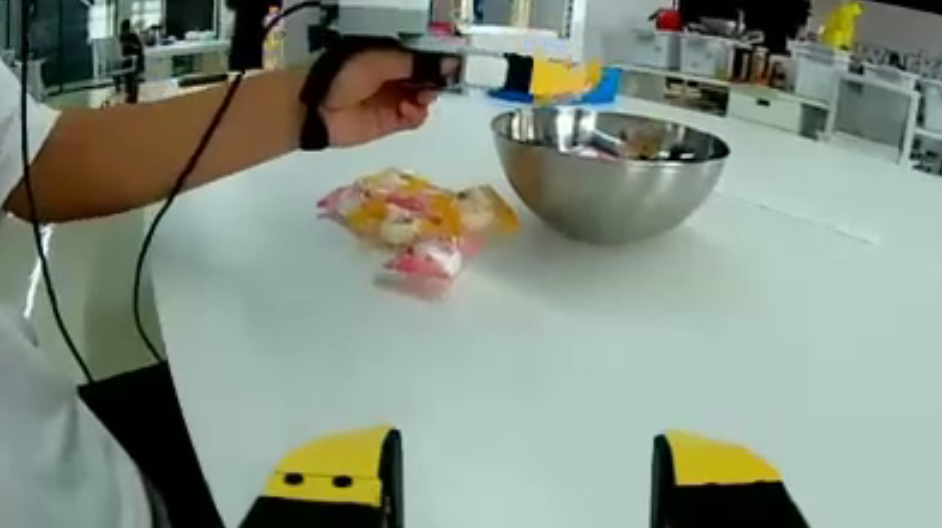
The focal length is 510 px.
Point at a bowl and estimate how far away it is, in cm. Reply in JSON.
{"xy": [613, 178], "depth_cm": 33.5}
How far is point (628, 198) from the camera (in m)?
0.34
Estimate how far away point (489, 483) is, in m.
0.18
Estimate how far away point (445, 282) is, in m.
0.34
